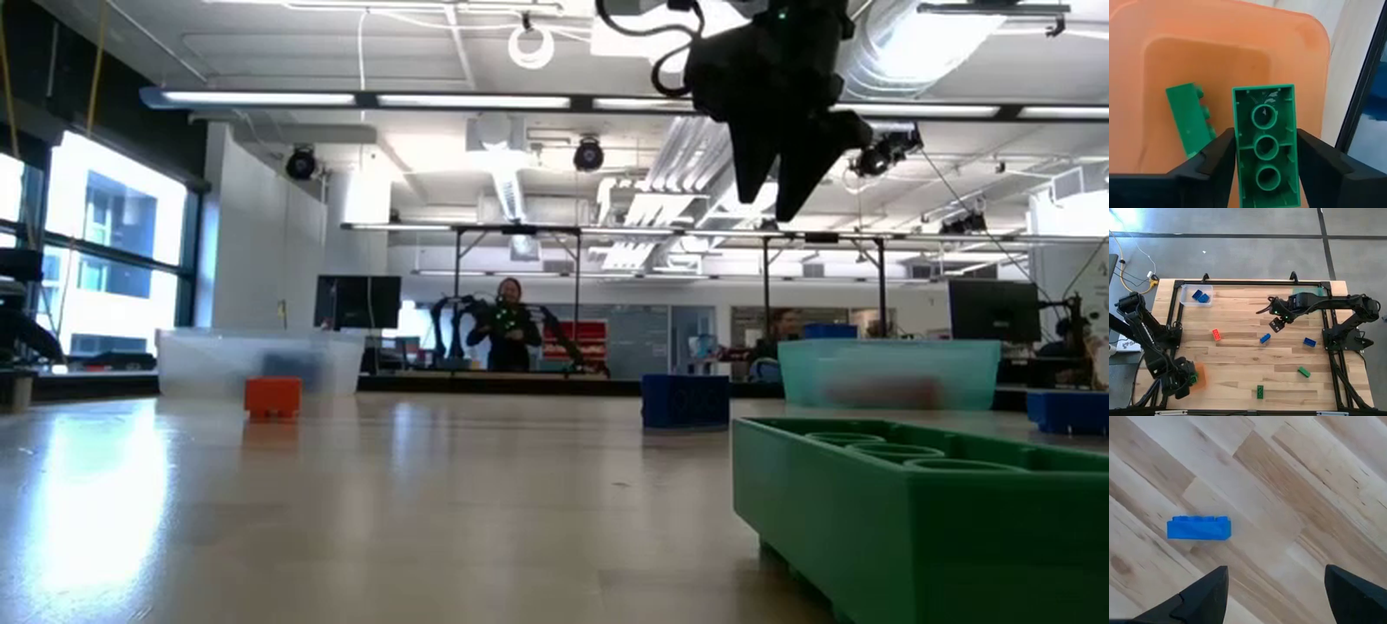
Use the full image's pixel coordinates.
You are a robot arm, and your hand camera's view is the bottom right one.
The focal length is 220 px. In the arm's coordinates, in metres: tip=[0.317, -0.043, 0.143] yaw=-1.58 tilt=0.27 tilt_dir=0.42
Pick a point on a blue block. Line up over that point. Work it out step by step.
Blue block: pixel (1198, 528)
Spot straight below the gripper: (1282, 537)
Offset right in the picture ~ -0.090 m
Offset up in the picture ~ 0.012 m
Picture right, in the arm's axes = (cos(yaw), sin(yaw)) = (cos(-1.58), sin(-1.58)) = (-0.009, -1.000)
Picture up, in the arm's axes = (-sin(yaw), cos(yaw)) = (1.000, -0.009)
Move = offset right * picture right + offset up * picture up = -0.090 * (-0.009, -1.000) + 0.012 * (1.000, -0.009) = (0.013, 0.090) m
Target = tip + move = (0.317, -0.043) + (0.013, 0.090) = (0.330, 0.047) m
Distance to move = sqrt(0.013**2 + 0.090**2) = 0.091 m
Lined up to begin with (within 0.02 m)? 0.091 >= 0.02, so no
